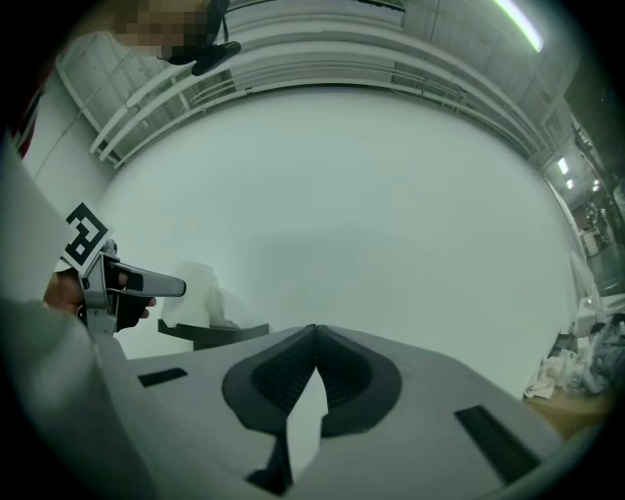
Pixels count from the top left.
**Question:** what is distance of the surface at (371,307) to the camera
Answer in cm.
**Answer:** 24.0 centimetres

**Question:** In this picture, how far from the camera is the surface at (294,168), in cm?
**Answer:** 35.4 centimetres

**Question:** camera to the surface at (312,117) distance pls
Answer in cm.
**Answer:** 47.1 centimetres

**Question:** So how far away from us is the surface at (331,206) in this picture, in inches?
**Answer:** 12.0 inches

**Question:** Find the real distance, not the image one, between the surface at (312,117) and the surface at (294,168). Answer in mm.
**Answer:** 339 millimetres

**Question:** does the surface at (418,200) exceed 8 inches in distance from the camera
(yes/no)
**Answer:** Yes

